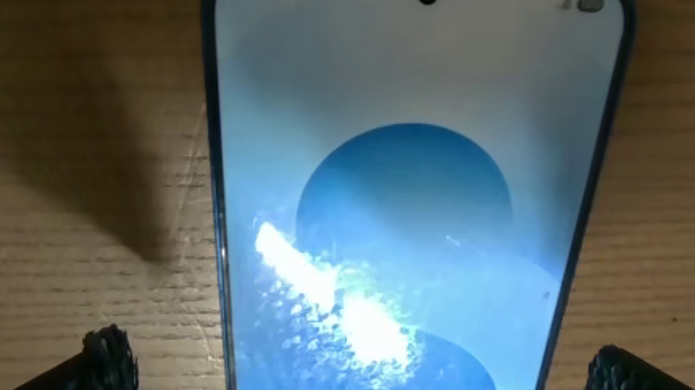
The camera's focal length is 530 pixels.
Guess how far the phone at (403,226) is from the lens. 10.6 cm
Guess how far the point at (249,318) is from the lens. 11.4 cm
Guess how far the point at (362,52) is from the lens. 9.3 cm
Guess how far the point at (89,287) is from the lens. 11.6 cm
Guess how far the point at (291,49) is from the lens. 9.2 cm
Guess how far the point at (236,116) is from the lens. 9.5 cm
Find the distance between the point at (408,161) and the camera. 10.1 cm
